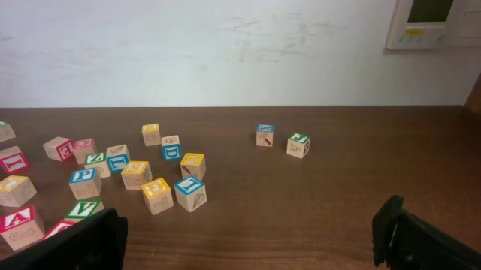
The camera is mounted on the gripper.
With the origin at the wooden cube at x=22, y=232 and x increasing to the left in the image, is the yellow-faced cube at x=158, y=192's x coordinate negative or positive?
Negative.

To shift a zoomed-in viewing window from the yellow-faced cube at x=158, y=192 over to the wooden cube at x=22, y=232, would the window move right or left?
Left.

